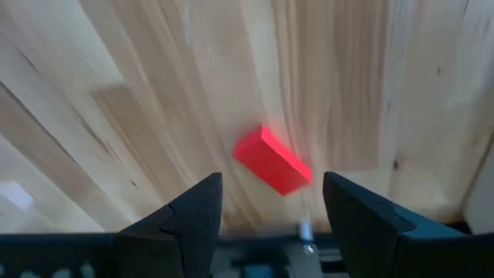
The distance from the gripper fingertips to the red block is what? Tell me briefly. 3.1 inches.
